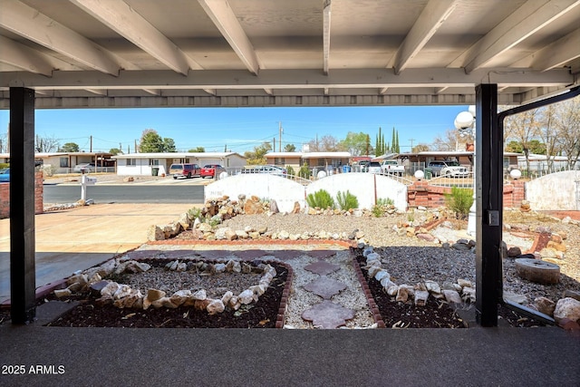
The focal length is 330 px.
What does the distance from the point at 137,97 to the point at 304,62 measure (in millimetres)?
2246

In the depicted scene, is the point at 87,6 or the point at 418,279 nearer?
the point at 87,6

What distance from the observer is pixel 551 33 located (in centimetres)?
280

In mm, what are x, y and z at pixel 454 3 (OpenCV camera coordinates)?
(993, -1149, 2016)

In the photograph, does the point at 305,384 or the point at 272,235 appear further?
the point at 272,235

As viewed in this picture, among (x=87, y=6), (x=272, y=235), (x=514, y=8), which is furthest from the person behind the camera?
(x=272, y=235)

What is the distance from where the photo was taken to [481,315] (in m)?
2.92

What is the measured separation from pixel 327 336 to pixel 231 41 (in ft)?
8.03

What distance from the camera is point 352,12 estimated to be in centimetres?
246

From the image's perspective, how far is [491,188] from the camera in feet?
9.45

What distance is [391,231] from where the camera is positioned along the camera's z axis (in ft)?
23.0

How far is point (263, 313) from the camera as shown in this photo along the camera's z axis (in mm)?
3277

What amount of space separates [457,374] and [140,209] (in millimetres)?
11542

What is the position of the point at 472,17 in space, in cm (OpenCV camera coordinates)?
(140, -135, 256)

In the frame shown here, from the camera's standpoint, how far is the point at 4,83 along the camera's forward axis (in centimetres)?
305

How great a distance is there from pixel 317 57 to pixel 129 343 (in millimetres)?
3085

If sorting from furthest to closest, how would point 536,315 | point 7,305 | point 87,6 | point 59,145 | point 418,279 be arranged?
point 59,145 > point 418,279 > point 7,305 > point 536,315 > point 87,6

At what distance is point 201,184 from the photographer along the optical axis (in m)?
24.3

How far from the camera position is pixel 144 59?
3283 millimetres

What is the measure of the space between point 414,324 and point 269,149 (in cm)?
5319

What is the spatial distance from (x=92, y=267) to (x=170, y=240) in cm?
181

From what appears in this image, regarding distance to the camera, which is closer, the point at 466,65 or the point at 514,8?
the point at 514,8

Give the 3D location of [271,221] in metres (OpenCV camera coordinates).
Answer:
(-0.45, 0.68, 8.12)
